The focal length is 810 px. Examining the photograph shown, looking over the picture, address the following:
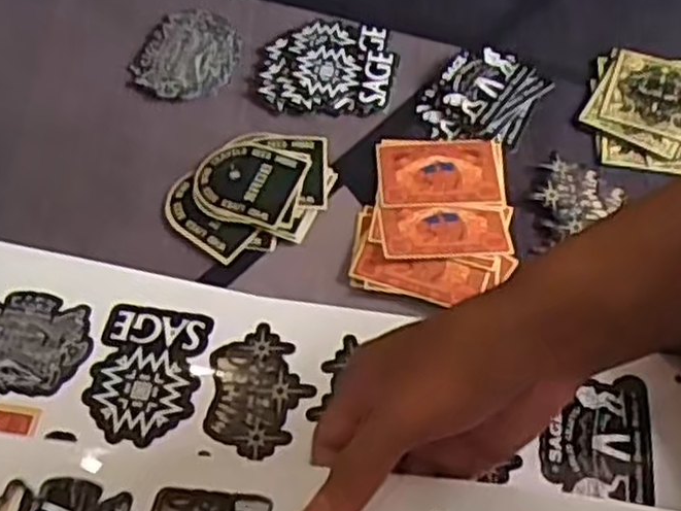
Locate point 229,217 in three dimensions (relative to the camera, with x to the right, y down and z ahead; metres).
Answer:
(-0.070, -0.024, 0.509)

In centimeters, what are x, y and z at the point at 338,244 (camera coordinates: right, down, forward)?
(-0.1, -0.7, 50.2)

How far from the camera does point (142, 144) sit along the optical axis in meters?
0.541

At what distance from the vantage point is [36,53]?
23.08 inches

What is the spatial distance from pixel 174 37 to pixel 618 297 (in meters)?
0.392

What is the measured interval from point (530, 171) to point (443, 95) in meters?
0.082

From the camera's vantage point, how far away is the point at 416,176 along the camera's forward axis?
52.9cm

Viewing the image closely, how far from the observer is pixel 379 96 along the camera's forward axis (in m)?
0.560

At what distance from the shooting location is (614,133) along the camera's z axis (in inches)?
21.42

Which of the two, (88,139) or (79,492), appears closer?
(79,492)

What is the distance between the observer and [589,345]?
0.326 m

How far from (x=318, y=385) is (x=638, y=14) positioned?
1.284 ft

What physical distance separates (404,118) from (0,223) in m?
0.270

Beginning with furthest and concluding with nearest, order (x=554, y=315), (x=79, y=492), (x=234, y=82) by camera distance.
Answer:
1. (x=234, y=82)
2. (x=79, y=492)
3. (x=554, y=315)

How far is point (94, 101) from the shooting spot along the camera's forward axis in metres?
0.562

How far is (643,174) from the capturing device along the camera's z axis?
0.532 metres

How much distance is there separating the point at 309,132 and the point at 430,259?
0.418 feet

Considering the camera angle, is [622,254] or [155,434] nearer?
[622,254]

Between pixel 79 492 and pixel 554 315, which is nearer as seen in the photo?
pixel 554 315

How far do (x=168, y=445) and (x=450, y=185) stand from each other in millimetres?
242

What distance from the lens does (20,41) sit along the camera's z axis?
0.590m

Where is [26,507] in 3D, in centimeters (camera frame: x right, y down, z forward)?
(-15.0, 12.0, 38.9)

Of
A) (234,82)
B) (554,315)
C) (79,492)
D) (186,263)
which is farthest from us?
(234,82)
